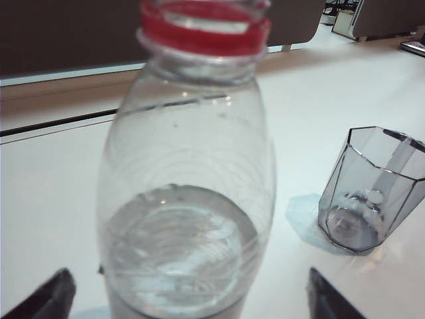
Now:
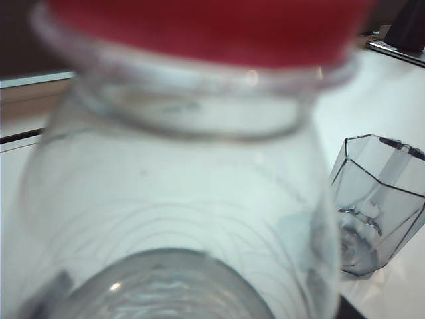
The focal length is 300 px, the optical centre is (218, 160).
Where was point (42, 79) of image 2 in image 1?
[90, 70]
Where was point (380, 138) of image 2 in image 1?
[384, 130]
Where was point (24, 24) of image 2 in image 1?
[77, 21]
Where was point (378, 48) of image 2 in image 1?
[412, 49]
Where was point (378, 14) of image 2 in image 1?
[414, 14]
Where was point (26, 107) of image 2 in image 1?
[76, 94]
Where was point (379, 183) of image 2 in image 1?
[375, 167]
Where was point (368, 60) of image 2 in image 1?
[399, 61]
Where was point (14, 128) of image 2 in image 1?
[67, 111]
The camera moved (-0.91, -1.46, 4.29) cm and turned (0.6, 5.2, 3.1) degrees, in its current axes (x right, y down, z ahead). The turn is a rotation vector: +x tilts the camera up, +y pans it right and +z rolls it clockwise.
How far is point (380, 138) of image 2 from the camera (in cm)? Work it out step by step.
In image 1: (384, 130)
Lens distortion: small
With the camera's turn undone = (384, 130) rotated by (-0.6, -5.2, -3.1) degrees = (348, 127)
Shift in x = 348 − 380 = -32 px
Pixels from centre = 348 − 218 = 130 px
Depth = (focal length × move right − pixels from centre × move ahead) / shift = (300 × (-0.91) − 130 × 4.29) / (-32) = (-273 − 557.7) / (-32) = -830.7 / (-32) = 26.0 cm
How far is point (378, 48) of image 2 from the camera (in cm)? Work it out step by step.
In image 1: (412, 49)
Lens distortion: small
With the camera's turn undone = (412, 49) rotated by (-0.6, -5.2, -3.1) degrees = (369, 49)
Shift in x = 369 − 378 = -9 px, too small to triangulate
Depth ≈ 102.8 cm
